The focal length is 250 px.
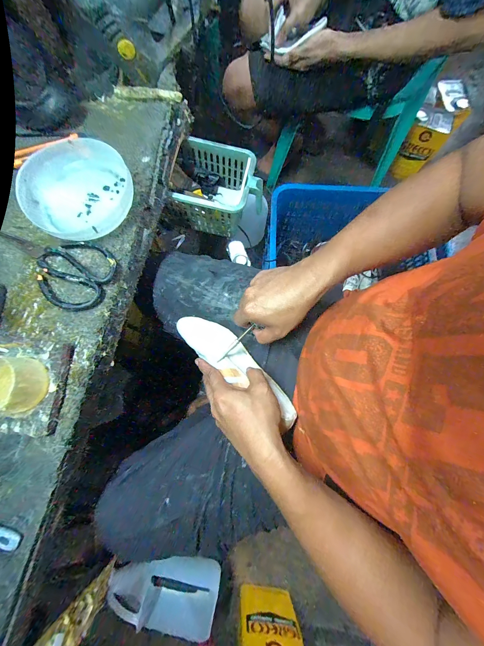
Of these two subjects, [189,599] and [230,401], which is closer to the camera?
[230,401]

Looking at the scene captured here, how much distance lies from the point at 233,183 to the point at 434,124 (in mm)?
907

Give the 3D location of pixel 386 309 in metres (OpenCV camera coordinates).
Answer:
(0.165, -0.015, 0.280)

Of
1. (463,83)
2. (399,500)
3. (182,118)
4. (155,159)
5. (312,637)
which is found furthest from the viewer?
(463,83)

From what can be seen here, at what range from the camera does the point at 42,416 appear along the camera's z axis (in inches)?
12.02

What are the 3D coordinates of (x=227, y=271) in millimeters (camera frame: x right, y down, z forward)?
(-27, -94, 444)

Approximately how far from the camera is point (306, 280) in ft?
1.05

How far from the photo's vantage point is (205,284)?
1.435 feet

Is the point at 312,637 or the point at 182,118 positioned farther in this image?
the point at 312,637

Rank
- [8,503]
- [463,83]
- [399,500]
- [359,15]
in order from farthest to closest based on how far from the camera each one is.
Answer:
[463,83] > [359,15] > [8,503] > [399,500]

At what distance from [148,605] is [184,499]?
0.49 m

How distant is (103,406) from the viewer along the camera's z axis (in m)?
0.34

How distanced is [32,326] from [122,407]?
0.17m

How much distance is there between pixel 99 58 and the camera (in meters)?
0.43

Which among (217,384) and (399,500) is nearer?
(399,500)

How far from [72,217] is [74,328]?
0.17 m

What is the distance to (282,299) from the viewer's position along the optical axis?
0.33 meters

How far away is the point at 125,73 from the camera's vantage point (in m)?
0.45

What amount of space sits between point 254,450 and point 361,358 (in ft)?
0.52

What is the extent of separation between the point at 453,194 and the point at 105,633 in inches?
39.03

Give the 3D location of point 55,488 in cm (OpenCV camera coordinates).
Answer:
(-23.2, 20.6, 30.6)

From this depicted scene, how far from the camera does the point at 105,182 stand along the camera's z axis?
38.5 cm

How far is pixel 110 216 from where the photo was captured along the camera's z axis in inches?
14.56
